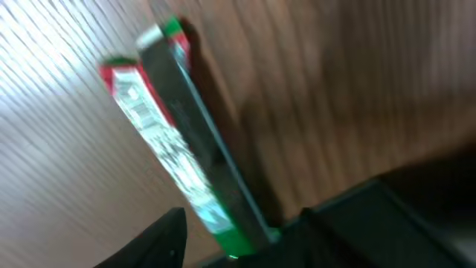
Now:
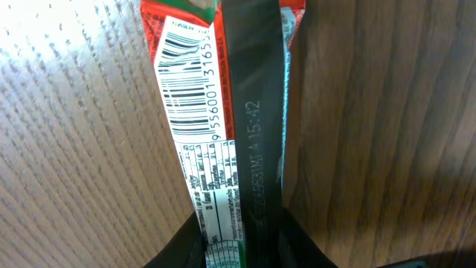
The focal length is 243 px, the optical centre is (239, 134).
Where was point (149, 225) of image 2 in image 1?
[155, 192]
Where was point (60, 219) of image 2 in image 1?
[98, 199]
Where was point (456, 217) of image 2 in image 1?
[388, 138]
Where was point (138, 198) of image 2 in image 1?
[142, 173]
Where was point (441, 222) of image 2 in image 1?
[377, 144]
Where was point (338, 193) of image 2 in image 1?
[281, 140]
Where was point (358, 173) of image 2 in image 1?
[290, 121]
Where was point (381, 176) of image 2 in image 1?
[308, 119]
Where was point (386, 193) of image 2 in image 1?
[319, 132]
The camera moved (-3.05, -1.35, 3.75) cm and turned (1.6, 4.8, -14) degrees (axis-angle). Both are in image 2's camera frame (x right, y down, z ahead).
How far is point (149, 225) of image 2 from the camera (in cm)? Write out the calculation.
Same point in image 1: (155, 192)
Lens distortion: small
Corrected for the turn = (155, 192) rotated by (-1.6, -4.8, 14) degrees = (118, 176)
Shift in y = 176 − 225 = -49 px
Pixels from centre = 176 − 134 = 42 px
Depth = (focal length × move down − pixels from centre × move ahead) ÷ shift = (243 × (-1.35) − 42 × 3.75) ÷ (-49) = (-328.05 − 157.5) ÷ (-49) = -485.55 ÷ (-49) = 9.9 cm
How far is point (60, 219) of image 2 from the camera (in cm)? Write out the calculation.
Same point in image 1: (98, 199)
Lens distortion: small
Corrected for the turn = (98, 199) rotated by (-1.6, -4.8, 14) degrees = (55, 169)
Shift in y = 169 − 219 = -50 px
Pixels from centre = 169 − 134 = 35 px
Depth = (focal length × move down − pixels from centre × move ahead) ÷ shift = (243 × (-1.35) − 35 × 3.75) ÷ (-50) = (-328.05 − 131.25) ÷ (-50) = -459.3 ÷ (-50) = 9.2 cm
